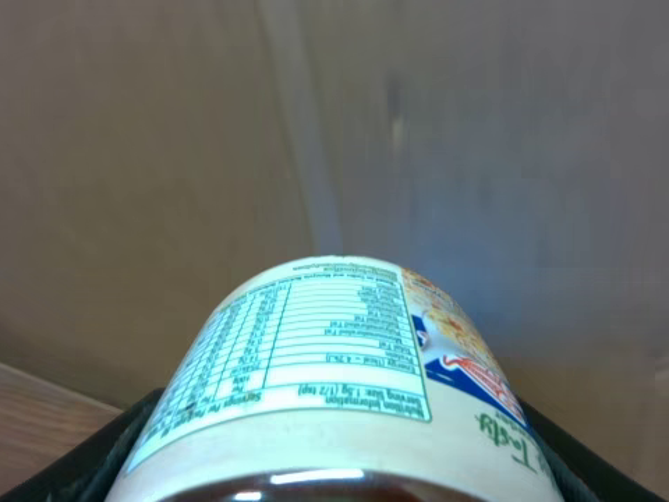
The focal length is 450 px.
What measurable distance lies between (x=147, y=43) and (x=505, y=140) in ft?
0.47

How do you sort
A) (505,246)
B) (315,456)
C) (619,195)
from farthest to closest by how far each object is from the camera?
(505,246)
(619,195)
(315,456)

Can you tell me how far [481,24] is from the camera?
0.14 meters

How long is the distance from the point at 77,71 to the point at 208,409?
0.652 feet

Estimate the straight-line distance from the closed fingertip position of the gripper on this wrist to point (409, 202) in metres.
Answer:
0.10

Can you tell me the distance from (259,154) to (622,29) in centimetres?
13.2

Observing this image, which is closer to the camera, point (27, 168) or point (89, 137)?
point (89, 137)

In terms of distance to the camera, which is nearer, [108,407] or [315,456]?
[315,456]

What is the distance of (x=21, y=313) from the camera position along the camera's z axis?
0.36 m

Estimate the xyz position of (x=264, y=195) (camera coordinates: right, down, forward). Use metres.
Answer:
(-0.031, -0.025, 0.202)

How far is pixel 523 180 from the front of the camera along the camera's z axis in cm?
15.6

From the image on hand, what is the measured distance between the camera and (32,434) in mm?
359

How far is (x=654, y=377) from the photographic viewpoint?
0.18m

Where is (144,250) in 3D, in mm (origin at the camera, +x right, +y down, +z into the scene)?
(-107, 0, 255)

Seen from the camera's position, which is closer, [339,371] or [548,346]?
[339,371]

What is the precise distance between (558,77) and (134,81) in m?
0.17

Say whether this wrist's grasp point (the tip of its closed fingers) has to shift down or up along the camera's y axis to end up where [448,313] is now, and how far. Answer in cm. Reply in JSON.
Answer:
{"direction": "up", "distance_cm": 2.2}

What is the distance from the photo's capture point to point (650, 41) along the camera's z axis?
0.12m

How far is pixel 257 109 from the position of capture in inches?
7.07

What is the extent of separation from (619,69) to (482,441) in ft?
0.39

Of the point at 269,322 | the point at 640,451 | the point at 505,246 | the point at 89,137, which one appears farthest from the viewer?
the point at 89,137

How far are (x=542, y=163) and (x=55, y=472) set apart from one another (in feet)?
0.50

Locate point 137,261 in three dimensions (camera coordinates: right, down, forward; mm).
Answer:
(-115, 6, 264)

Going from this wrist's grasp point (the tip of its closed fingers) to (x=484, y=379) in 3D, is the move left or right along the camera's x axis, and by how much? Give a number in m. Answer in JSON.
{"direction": "right", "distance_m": 0.024}

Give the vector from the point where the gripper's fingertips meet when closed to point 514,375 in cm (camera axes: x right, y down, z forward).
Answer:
(8.1, 2.2, 10.8)

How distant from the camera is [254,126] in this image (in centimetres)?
18.4

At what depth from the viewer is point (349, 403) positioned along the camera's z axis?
0.06 m
